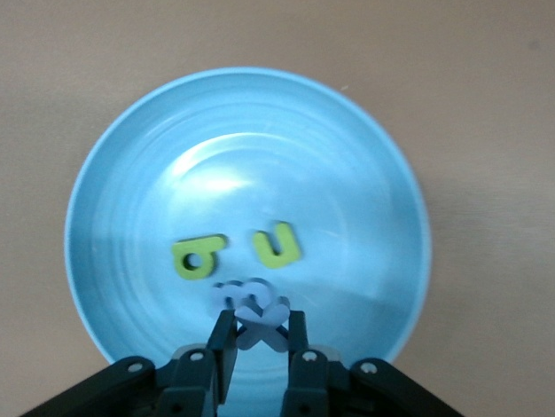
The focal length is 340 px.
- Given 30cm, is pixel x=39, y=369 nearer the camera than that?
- yes
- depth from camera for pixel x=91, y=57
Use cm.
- 20.6cm
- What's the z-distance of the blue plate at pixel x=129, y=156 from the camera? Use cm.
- 19.3cm
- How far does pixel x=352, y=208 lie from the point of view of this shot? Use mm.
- 196mm
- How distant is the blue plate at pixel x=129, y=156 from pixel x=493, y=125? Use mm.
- 210mm
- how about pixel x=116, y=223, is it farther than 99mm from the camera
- yes
